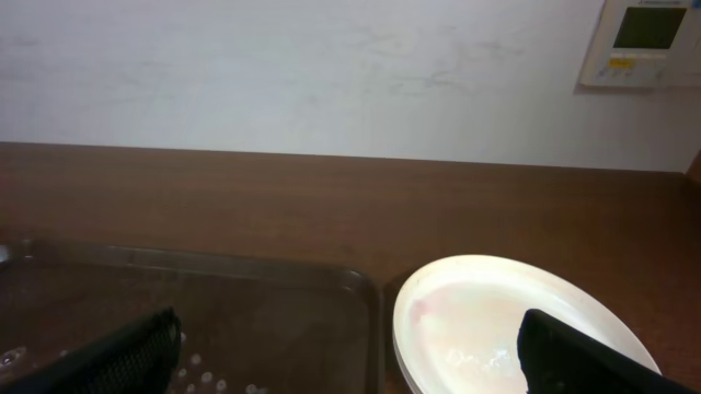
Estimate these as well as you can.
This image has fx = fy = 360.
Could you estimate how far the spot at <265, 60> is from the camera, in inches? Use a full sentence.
Measured from the camera, the spot at <265, 60> is 22.0in away.
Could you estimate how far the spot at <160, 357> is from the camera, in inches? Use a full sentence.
Measured from the camera, the spot at <160, 357> is 3.4in away.
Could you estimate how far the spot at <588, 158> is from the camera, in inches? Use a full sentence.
Measured from the camera, the spot at <588, 158> is 24.3in away.
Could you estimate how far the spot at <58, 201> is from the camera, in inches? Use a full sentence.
Measured from the camera, the spot at <58, 201> is 18.6in away.
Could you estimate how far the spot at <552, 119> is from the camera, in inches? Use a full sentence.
Measured from the camera, the spot at <552, 119> is 23.1in away.
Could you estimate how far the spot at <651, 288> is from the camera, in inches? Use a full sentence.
Measured from the camera, the spot at <651, 288> is 14.1in away.
